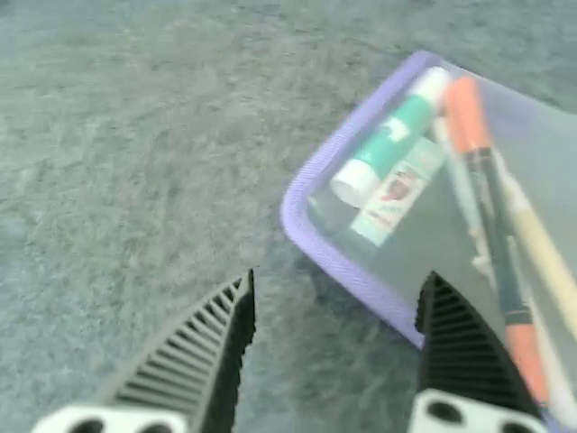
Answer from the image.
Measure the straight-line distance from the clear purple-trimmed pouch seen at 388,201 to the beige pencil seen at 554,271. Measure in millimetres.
76

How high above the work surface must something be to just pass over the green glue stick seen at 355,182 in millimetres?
22

